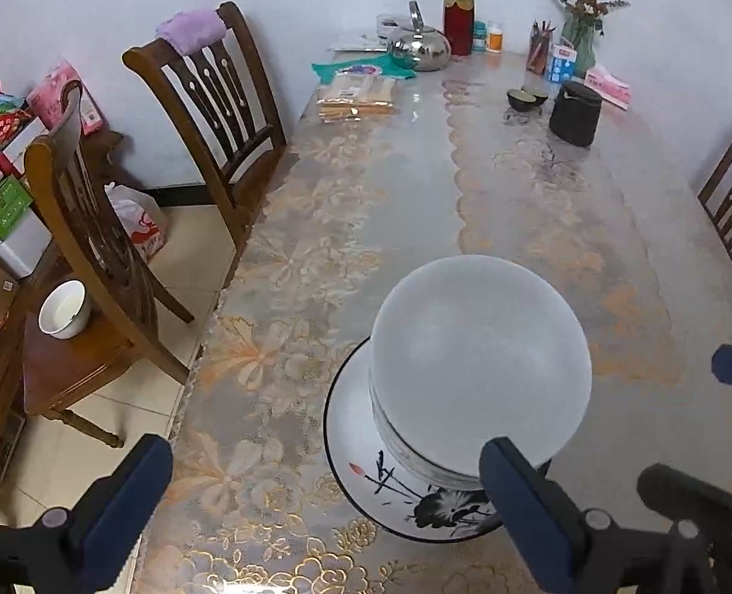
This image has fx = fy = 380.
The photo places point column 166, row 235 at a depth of 150 centimetres.
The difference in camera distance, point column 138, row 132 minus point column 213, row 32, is 56 centimetres.
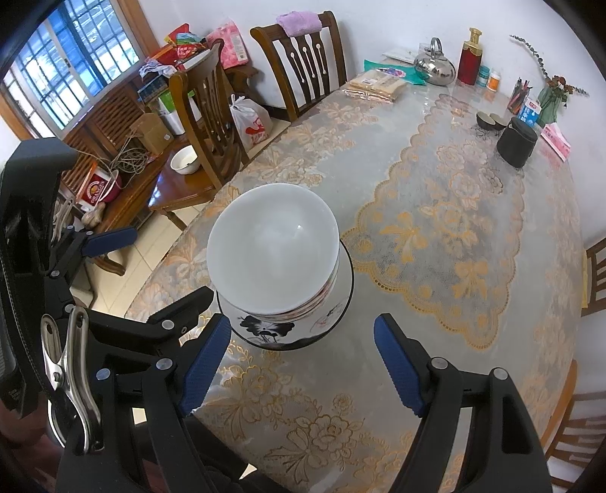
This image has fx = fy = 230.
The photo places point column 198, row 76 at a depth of 49 centimetres.
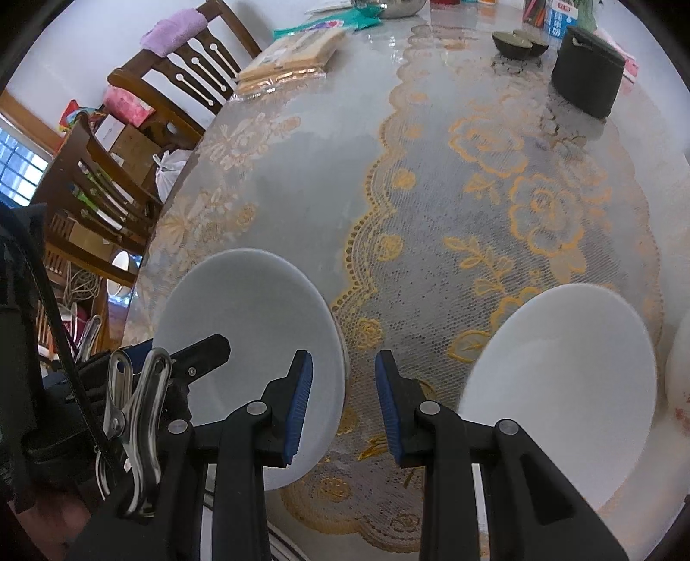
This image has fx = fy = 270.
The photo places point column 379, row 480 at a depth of 14 centimetres.
